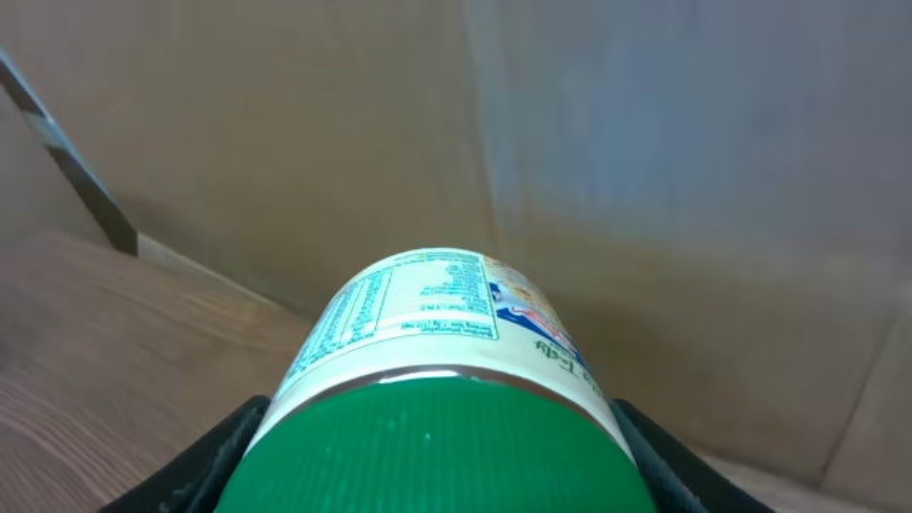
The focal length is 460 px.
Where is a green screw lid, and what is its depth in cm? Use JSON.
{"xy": [432, 443], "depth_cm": 5.7}
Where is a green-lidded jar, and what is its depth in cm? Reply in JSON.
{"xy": [438, 413], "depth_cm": 6.0}
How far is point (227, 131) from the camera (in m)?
0.313
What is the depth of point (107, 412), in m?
0.326
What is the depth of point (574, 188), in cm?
18.6
